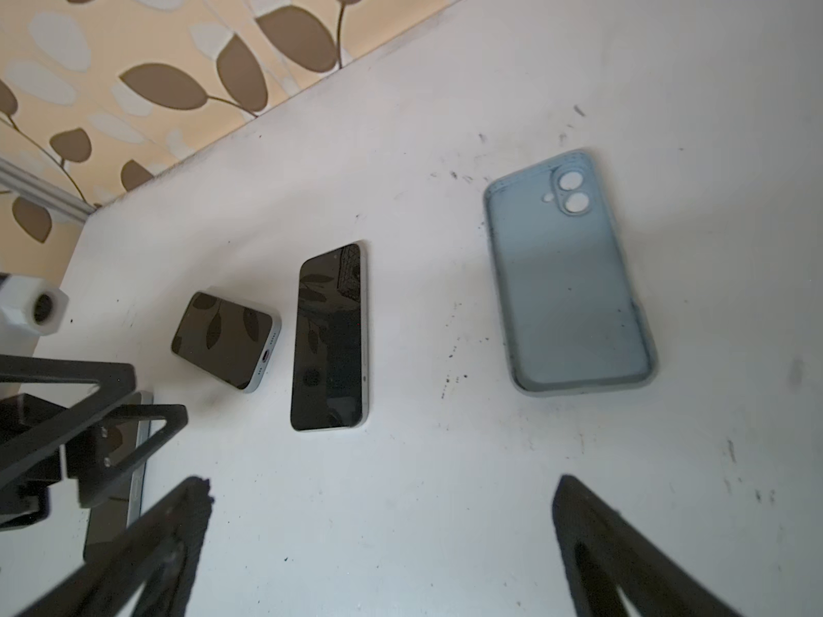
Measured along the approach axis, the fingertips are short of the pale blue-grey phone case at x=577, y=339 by 4.4 in.
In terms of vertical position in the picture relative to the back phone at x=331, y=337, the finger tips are further down.
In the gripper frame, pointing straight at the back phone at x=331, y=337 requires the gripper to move down.
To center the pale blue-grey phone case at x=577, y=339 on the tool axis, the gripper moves 4.7 in right and 1.0 in down.
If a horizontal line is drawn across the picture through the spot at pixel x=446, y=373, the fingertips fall below it.
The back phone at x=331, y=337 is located 7.9 in from the end effector's fingertips.
